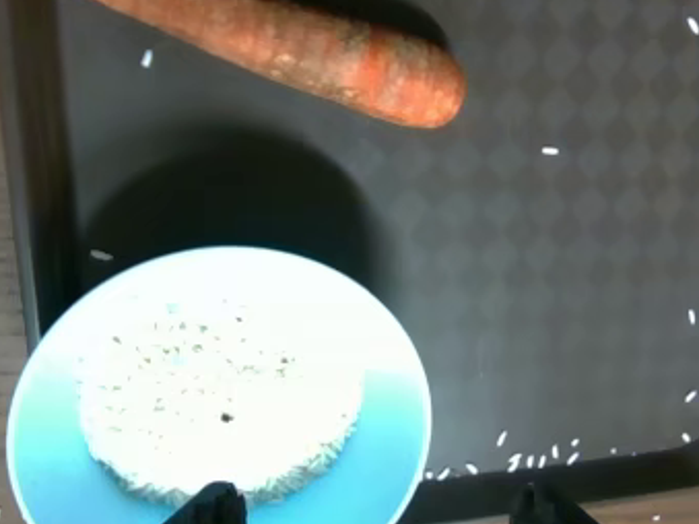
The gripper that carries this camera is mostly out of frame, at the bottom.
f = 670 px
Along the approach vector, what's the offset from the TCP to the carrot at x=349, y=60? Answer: 13 centimetres
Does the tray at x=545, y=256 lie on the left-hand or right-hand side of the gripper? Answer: right
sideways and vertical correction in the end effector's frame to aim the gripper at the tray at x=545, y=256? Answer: right: 7 centimetres and down: 3 centimetres
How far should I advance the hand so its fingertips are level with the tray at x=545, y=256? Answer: 16 centimetres
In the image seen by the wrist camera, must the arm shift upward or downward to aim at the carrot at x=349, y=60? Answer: up
